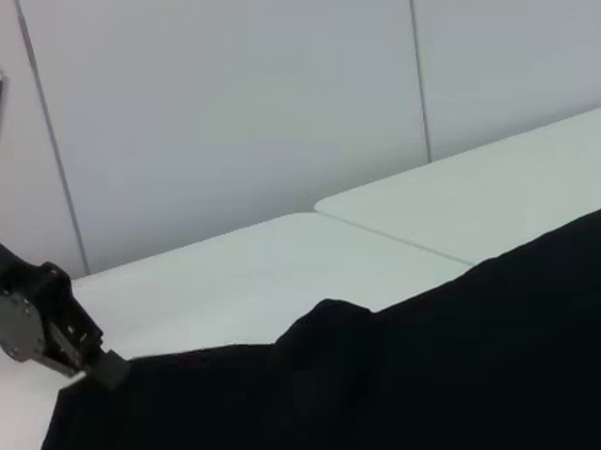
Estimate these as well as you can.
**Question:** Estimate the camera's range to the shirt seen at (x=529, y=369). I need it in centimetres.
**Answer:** 49.2 centimetres

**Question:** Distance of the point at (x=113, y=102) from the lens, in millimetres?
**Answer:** 815 millimetres

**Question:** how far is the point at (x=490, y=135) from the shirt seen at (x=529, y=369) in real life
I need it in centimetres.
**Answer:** 57.7 centimetres

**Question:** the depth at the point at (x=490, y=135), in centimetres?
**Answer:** 102.9 centimetres

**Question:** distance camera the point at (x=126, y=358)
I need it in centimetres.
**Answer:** 60.1 centimetres

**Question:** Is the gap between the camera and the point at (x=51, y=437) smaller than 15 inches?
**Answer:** Nope

